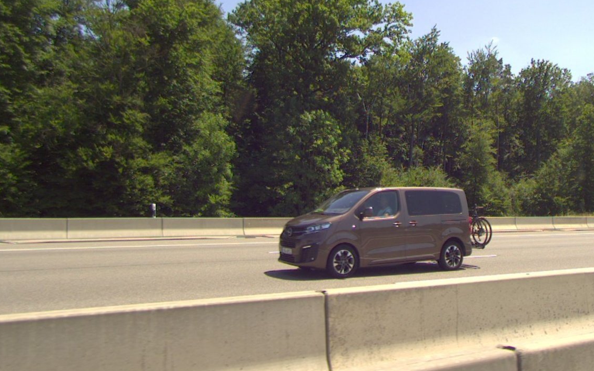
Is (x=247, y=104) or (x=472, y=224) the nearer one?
(x=472, y=224)

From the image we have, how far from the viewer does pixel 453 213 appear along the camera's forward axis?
11.9 metres

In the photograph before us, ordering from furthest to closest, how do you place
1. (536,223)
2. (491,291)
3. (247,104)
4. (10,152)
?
(247,104)
(10,152)
(536,223)
(491,291)

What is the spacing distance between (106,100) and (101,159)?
13.4ft

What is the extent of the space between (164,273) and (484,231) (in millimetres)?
7340

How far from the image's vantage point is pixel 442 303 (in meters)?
4.28

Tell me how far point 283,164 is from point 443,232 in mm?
34168

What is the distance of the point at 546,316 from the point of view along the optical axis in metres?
4.76

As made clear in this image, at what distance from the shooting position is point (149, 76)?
45715mm

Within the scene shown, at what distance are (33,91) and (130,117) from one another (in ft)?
22.9

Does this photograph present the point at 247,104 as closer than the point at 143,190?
No

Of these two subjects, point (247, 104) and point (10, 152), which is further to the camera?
point (247, 104)

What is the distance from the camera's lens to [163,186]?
136 ft

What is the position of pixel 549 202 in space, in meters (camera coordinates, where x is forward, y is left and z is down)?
(67.30, -34.40, 2.22)

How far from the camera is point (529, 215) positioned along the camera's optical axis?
13.2 metres

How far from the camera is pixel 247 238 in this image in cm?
2021

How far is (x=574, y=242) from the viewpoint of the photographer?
18.4 m

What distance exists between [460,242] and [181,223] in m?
14.0

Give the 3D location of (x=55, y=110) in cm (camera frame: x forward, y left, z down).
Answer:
(3665, 1596, -476)

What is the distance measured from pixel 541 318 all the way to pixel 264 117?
1889 inches

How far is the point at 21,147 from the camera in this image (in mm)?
38599

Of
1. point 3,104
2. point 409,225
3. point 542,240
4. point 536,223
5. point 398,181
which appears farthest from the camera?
point 398,181

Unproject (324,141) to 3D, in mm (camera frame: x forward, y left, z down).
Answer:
(46125, -2482, -3732)
